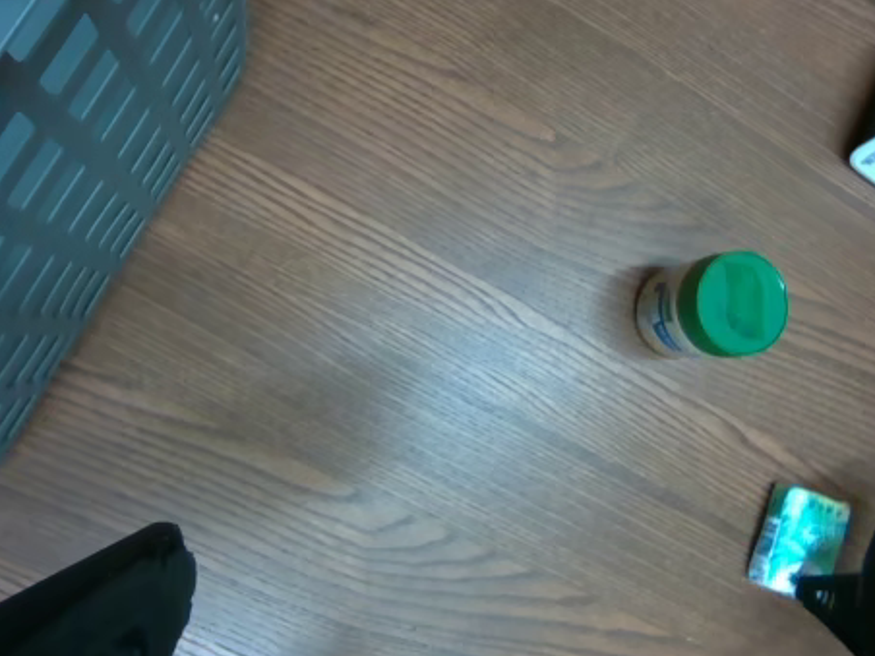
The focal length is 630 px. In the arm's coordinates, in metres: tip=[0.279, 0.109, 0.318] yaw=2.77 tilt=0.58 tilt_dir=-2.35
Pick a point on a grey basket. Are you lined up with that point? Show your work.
Grey basket: pixel (53, 88)
Going straight down, the gripper lands at: (368, 423)
Error right in the picture ≈ -0.110 m
Error up in the picture ≈ 0.116 m
Picture right, in the arm's axes = (cos(yaw), sin(yaw)) = (cos(2.77), sin(2.77)) = (-0.932, 0.363)
Picture up, in the arm's axes = (-sin(yaw), cos(yaw)) = (-0.363, -0.932)
Move = error right × picture right + error up × picture up = -0.110 × (-0.932, 0.363) + 0.116 × (-0.363, -0.932) = (0.060, -0.148) m
New position = tip + move = (0.279, 0.109) + (0.060, -0.148) = (0.339, -0.039) m
Distance to move = √(0.060² + (-0.148)²) = 0.160 m
Lined up (within 0.02 m)? 0.160 ≥ 0.02, so no
